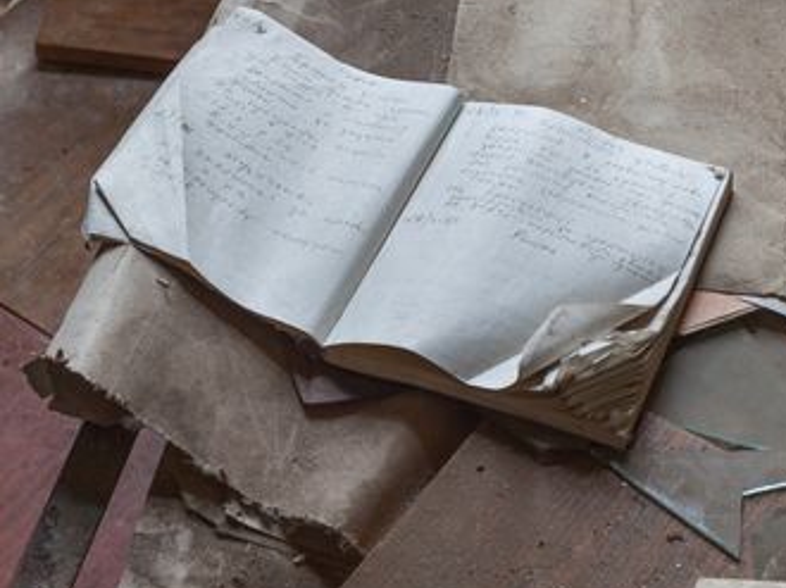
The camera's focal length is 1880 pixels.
the white page at pixel x=529, y=246_width: 138 millimetres
point-to-point distance the open notebook at pixel x=415, y=224–the white page at pixel x=529, y=246: 66 millimetres
bigger of the open notebook and the white page at pixel x=529, y=246: the open notebook
estimated depth of the open notebook: 1012 millimetres
the white page at pixel x=529, y=246 z-depth: 994 millimetres
